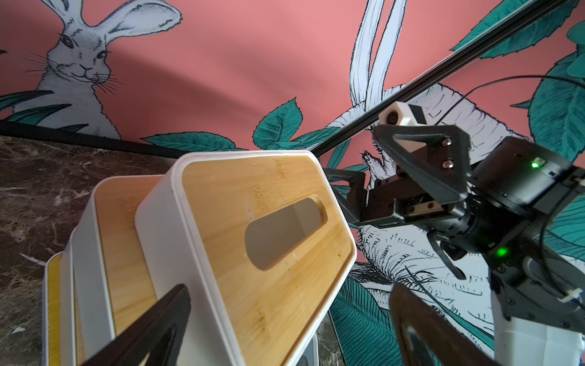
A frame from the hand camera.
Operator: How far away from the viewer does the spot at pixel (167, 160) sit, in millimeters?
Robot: 477 millimeters
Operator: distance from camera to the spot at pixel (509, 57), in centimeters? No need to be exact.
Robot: 50 centimeters
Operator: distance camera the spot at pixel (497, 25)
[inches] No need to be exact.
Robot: 20 inches
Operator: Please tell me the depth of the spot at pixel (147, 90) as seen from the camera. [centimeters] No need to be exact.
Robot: 37 centimeters
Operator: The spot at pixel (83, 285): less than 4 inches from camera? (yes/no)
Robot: No
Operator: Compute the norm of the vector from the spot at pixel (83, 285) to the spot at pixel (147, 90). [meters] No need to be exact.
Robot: 0.34 meters
